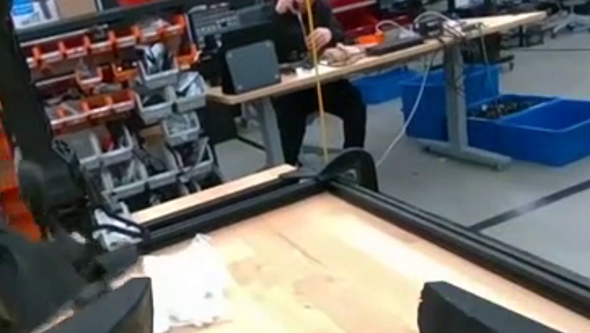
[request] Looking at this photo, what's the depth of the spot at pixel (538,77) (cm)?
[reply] Its depth is about 473.5 cm.
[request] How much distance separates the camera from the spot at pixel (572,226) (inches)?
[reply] 92.4 in.
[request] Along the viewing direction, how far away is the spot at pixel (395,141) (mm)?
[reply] Around 3646 mm.
